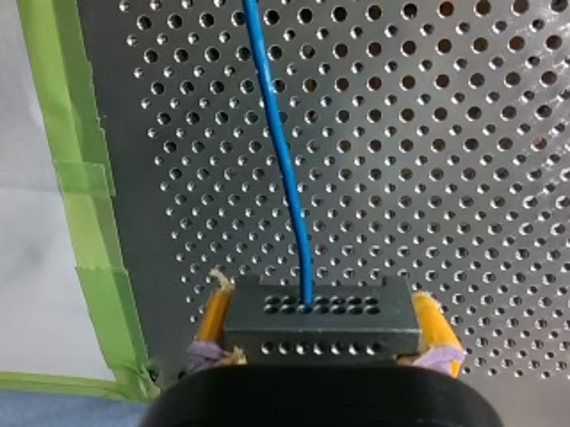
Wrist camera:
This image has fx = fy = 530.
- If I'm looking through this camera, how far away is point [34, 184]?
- Point [34, 184] sits 16.0 inches from the camera.
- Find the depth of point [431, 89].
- The z-distance from the camera to point [431, 89] is 12.5 inches.
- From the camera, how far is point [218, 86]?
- The picture puts point [218, 86] at a depth of 13.7 inches.
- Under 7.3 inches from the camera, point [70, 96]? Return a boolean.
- false
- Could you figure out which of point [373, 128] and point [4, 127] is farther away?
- Out of point [373, 128] and point [4, 127], the one further from the camera is point [4, 127].
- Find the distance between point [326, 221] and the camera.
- The camera is separated from point [326, 221] by 14.7 inches.
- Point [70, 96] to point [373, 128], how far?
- Taking depth into account, point [70, 96] and point [373, 128] are 7.9 inches apart.
